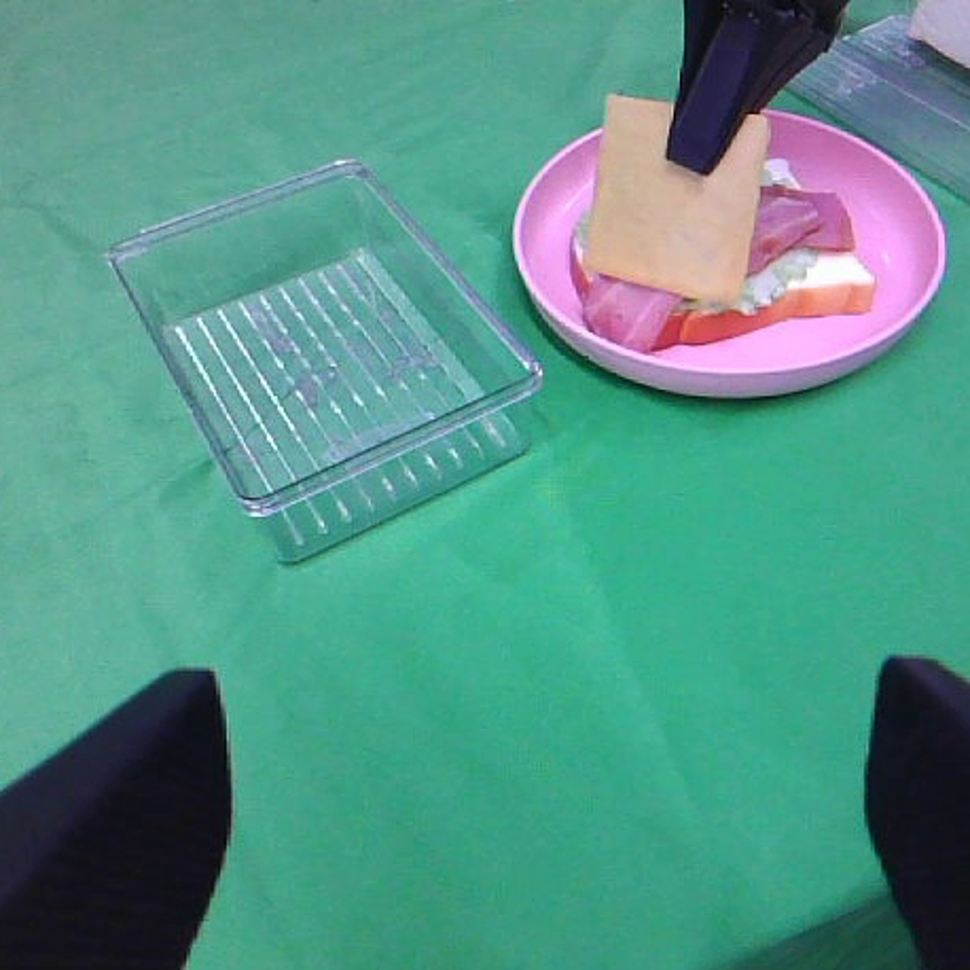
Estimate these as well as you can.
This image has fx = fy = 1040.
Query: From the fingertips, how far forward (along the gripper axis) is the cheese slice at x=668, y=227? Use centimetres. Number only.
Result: 38.3
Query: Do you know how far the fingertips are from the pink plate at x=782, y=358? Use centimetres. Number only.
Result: 40.0
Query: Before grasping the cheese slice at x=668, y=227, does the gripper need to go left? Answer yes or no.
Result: No.
